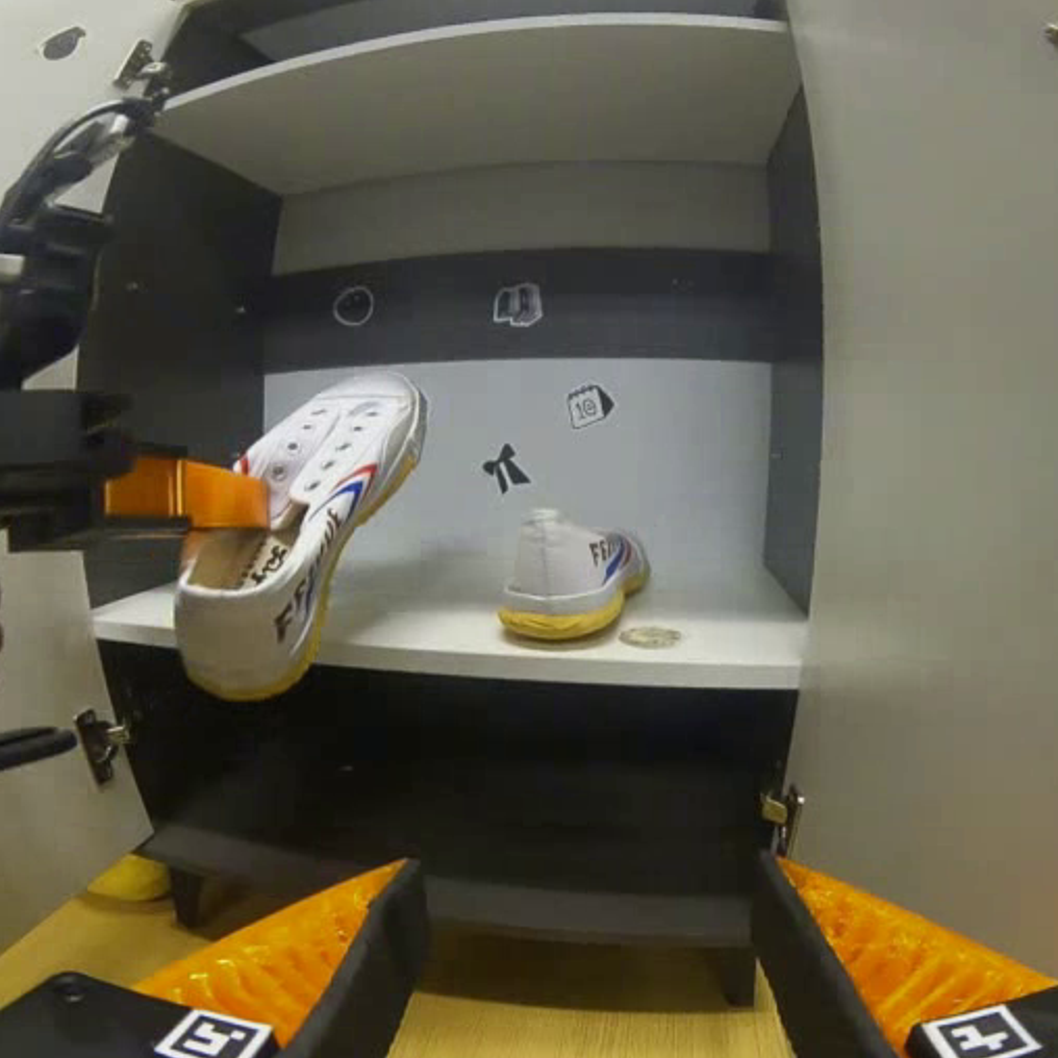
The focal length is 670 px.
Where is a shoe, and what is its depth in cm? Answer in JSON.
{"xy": [582, 569], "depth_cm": 36.0}
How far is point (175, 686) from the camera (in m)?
0.461
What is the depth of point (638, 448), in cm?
57.0
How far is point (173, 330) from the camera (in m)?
0.424
